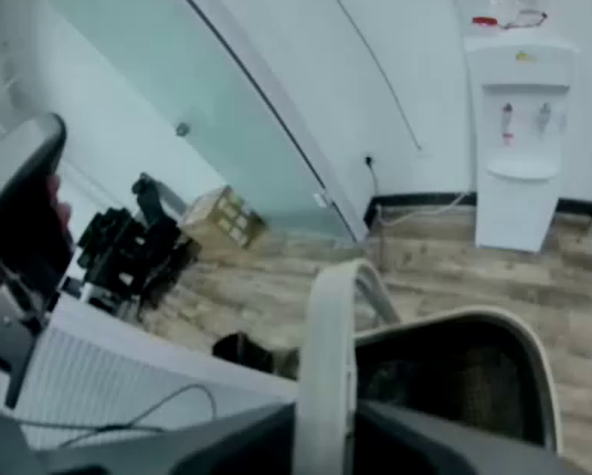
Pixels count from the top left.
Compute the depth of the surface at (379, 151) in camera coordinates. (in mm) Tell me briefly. Seen from the camera, the surface at (379, 151) lies at a depth of 1113 mm.
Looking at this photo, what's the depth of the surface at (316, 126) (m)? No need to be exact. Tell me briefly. The distance from the camera to the surface at (316, 126) is 1.01 m.
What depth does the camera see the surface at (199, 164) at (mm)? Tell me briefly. The surface at (199, 164) has a depth from the camera of 1975 mm.
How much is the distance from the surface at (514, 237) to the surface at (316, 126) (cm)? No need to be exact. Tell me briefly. Taking depth into account, the surface at (514, 237) and the surface at (316, 126) are 96 cm apart.
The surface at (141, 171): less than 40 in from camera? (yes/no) No
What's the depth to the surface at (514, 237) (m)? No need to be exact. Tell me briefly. The surface at (514, 237) is at a depth of 0.71 m.
